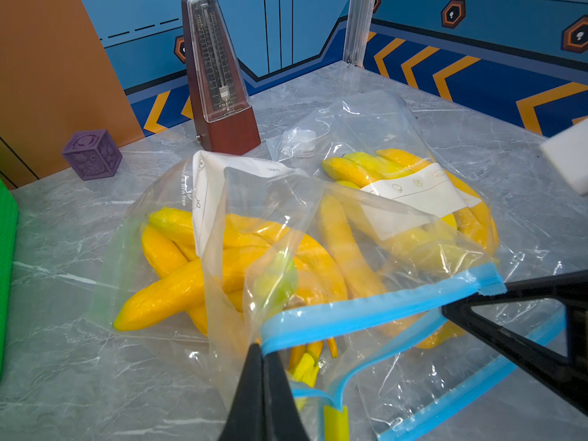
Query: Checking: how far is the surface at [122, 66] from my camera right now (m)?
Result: About 0.399 m.
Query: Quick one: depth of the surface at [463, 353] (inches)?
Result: About 9.5 in from the camera.
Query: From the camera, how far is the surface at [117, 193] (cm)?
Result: Depth: 36.2 cm.
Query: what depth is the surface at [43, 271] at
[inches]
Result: Roughly 10.9 in.
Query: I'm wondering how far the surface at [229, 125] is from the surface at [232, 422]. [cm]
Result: They're about 38.0 cm apart.
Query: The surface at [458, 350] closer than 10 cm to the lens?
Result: No
